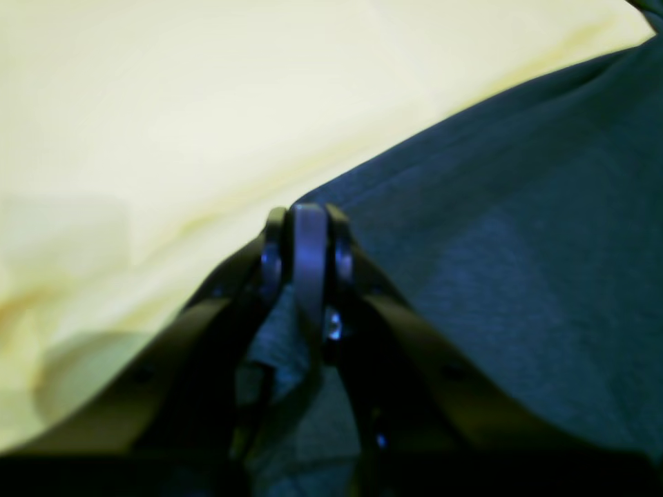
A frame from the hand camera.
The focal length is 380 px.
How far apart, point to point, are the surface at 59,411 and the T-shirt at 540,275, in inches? 9.2 inches
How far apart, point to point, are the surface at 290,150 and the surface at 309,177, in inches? 0.7 inches
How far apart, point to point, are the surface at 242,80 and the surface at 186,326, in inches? 6.2 inches
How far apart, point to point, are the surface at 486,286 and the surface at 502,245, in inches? 1.0 inches
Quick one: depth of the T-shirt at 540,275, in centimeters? 20.8 centimeters
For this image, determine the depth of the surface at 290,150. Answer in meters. 0.192 meters
